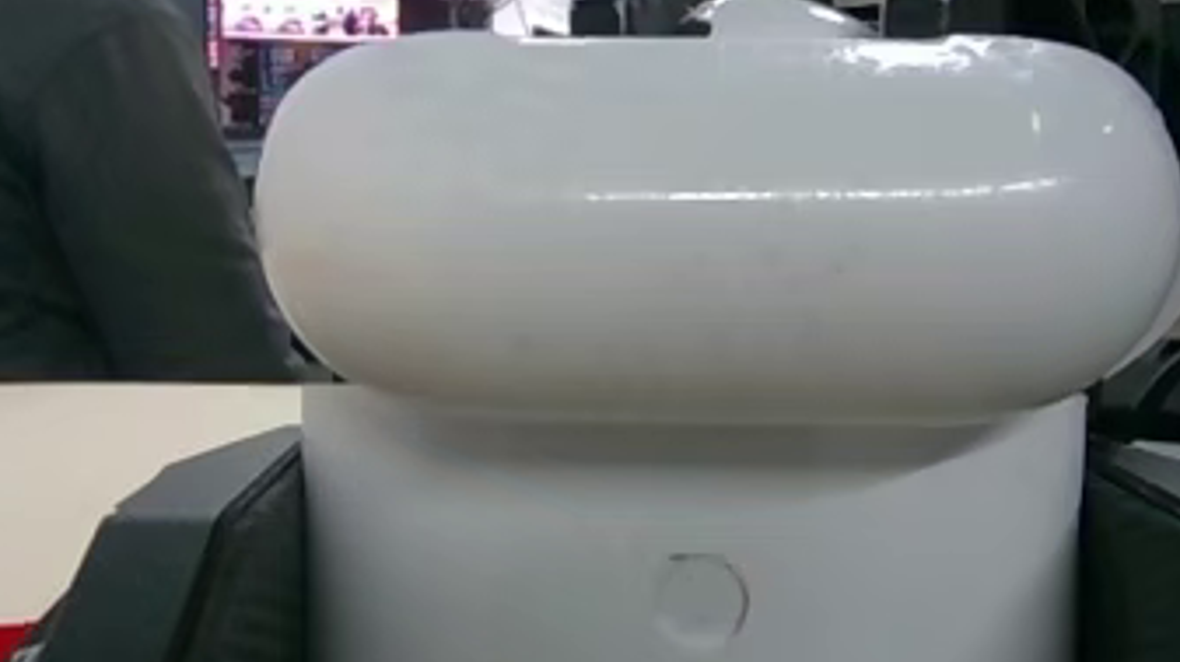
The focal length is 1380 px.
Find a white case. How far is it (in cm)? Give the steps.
Pixel: (698, 464)
Opposite edges: (306, 425), (1083, 425)
Span in pixels = 1083 - 306 = 777 px
Physical span ≈ 5.0 cm
Depth = focal length * physical span / span in pixels = 1380 * 5.0 / 777 = 8.9 cm
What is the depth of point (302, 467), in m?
0.093
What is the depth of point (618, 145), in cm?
7.5
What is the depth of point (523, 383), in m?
0.078
